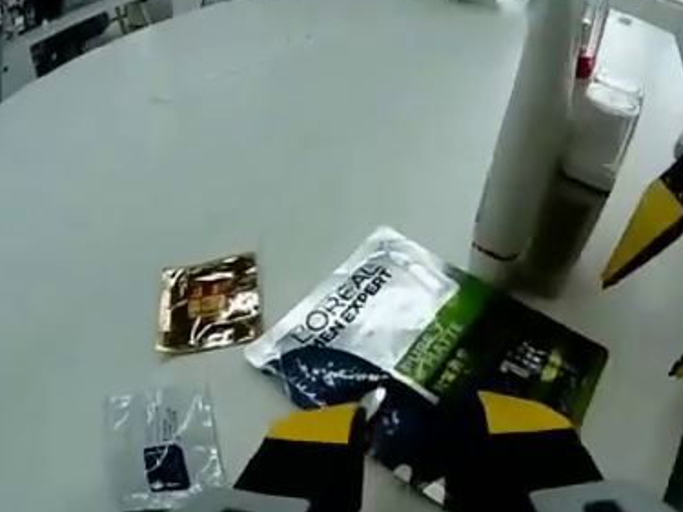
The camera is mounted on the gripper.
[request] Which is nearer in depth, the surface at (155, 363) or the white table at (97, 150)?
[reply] surface at (155, 363)
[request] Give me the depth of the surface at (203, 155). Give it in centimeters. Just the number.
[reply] 32.6
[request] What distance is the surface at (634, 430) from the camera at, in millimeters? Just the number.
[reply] 140
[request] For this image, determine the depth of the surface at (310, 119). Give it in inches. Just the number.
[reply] 14.1
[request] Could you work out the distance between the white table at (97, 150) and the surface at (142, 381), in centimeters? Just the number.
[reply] 29.6
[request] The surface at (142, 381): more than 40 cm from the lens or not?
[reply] no
